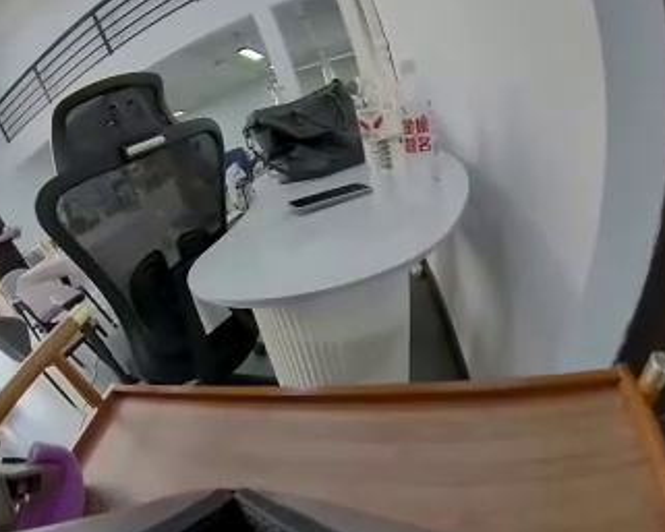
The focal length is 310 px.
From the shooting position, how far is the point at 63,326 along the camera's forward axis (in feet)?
1.026

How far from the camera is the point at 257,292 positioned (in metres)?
0.372

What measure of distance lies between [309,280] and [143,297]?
0.556 meters

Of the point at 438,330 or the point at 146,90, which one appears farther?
the point at 438,330

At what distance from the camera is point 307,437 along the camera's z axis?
274mm

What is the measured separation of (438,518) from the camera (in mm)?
195

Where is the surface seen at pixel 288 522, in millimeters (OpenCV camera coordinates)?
(-7, 69, 67)

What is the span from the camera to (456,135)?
34.99 inches

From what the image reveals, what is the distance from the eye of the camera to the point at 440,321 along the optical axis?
1.425 meters

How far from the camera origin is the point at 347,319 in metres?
0.450

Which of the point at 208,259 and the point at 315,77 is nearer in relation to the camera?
the point at 208,259

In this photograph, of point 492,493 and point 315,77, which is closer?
point 492,493

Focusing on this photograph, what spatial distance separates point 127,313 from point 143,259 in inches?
5.84

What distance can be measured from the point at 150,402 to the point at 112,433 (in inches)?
2.68

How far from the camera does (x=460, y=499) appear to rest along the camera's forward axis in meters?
0.206

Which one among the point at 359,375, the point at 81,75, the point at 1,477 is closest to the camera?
the point at 1,477

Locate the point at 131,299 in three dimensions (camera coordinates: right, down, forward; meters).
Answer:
(-0.495, 0.068, 0.666)

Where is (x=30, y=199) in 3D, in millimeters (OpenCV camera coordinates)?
(-5180, -1532, 3934)

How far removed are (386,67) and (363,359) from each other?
1.535m

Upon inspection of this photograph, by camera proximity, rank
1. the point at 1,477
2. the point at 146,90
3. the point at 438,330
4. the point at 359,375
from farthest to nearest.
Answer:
1. the point at 438,330
2. the point at 146,90
3. the point at 359,375
4. the point at 1,477

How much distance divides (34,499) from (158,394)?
0.205 meters

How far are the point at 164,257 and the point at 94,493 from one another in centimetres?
62.7

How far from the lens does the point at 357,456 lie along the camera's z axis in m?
0.252
